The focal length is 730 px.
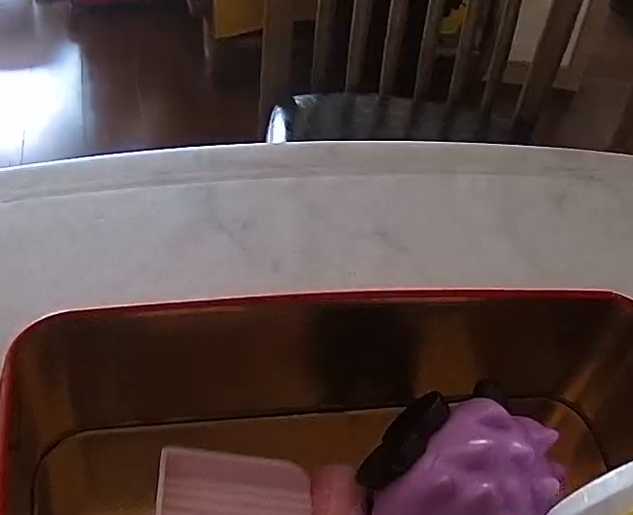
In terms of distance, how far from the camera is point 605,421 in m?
0.219

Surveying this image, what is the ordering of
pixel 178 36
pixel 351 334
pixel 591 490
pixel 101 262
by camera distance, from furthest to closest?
pixel 178 36
pixel 101 262
pixel 351 334
pixel 591 490

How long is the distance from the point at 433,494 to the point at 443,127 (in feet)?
3.078

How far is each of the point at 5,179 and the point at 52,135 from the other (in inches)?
59.13

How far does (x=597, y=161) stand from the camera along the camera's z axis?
0.387 meters

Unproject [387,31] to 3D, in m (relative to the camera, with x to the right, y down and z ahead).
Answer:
(0.114, -0.351, 1.082)

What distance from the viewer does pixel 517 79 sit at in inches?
84.99

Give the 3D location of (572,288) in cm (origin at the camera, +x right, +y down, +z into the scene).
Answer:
(11.1, 0.9, 30.2)

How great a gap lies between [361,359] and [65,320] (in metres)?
0.083

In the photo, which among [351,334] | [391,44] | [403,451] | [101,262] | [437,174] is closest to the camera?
[403,451]

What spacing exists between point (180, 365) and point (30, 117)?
5.726 ft

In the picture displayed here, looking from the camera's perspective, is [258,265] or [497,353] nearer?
[497,353]

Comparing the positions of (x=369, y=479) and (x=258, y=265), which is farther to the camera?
(x=258, y=265)

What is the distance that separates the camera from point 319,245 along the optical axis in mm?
294

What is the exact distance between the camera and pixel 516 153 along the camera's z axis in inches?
14.79

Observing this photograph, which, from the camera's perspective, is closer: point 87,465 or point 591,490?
point 591,490

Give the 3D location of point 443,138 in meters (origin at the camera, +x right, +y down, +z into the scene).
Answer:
(0.183, -0.176, 1.038)

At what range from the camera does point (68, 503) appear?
7.42 inches

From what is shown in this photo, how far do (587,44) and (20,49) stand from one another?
172.4cm

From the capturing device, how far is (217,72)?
74.84 inches

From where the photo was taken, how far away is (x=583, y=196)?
356 millimetres

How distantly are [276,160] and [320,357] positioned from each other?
0.153 meters

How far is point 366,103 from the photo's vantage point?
1064 millimetres
